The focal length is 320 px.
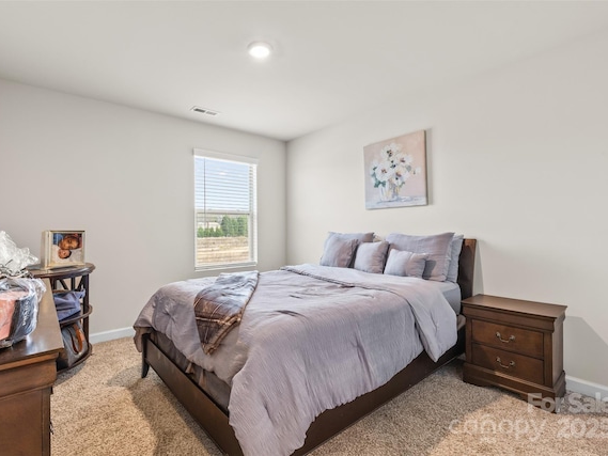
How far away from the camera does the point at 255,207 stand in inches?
176

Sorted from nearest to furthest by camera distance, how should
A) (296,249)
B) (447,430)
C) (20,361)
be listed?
1. (20,361)
2. (447,430)
3. (296,249)

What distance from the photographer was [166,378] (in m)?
2.08

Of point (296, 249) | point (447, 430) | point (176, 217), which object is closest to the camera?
point (447, 430)

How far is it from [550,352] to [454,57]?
221cm

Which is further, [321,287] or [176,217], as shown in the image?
[176,217]

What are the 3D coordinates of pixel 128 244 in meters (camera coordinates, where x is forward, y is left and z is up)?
(3.37, 1.90, -0.17)

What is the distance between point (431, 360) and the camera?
2.30 m

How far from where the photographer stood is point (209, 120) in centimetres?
380

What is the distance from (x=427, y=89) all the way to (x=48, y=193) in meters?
3.74

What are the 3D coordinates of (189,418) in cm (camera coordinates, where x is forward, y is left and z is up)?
(190, 70, -116)

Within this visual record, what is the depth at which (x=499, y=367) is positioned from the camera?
2.26 metres

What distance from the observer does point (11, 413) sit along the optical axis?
0.75m

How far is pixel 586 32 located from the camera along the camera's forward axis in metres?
2.23

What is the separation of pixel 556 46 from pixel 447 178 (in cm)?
119

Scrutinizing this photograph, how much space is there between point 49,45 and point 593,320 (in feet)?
14.1

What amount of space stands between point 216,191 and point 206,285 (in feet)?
6.81

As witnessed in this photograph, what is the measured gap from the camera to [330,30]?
2131 millimetres

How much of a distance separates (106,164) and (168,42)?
1639 mm

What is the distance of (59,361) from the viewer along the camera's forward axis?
92.5 inches

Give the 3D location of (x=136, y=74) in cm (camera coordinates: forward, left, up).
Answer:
(267, 144, 132)

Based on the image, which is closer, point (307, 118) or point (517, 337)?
point (517, 337)

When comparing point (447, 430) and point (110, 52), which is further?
point (110, 52)
